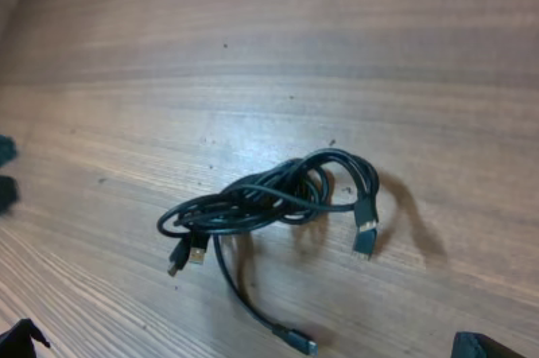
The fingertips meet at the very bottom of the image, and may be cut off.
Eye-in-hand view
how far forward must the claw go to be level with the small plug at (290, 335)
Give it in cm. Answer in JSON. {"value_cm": 20.2}
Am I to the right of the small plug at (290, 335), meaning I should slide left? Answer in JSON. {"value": false}
